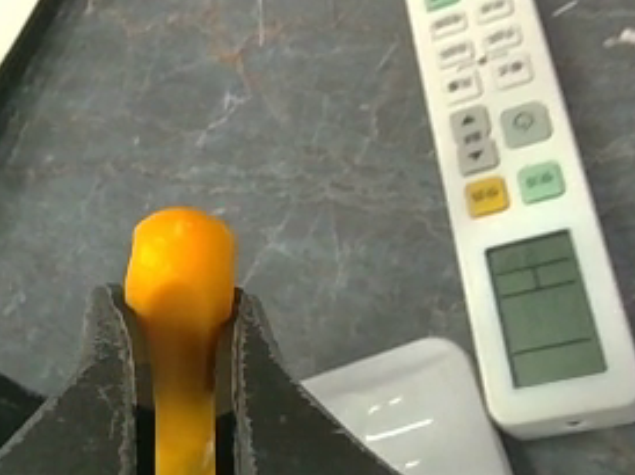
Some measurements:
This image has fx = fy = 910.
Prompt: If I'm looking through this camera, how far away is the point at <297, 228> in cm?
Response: 28.6

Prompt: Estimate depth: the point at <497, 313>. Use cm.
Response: 23.3

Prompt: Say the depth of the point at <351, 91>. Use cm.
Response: 30.0

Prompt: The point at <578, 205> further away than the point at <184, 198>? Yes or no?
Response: No

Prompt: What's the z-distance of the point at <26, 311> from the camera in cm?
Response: 31.4

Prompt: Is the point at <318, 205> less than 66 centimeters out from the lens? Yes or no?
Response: Yes

